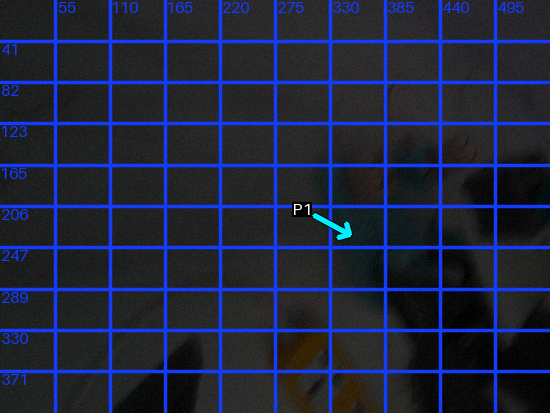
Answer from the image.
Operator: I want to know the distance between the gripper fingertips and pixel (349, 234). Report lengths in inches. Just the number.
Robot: 6.0
